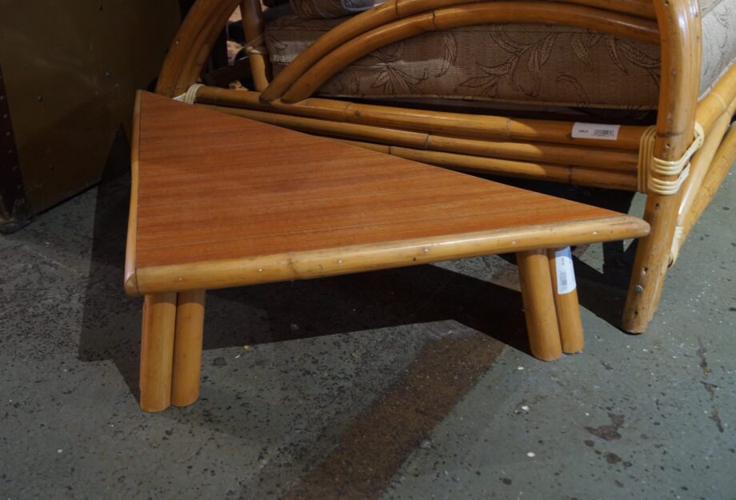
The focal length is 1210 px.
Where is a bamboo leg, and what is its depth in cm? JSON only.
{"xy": [650, 262], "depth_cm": 182.0}
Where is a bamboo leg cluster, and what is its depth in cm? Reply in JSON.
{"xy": [170, 350], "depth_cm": 171.1}
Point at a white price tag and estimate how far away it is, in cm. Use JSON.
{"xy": [565, 271], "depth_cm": 179.6}
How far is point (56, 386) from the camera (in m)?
1.805
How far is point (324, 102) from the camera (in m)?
2.130
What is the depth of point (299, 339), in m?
1.909
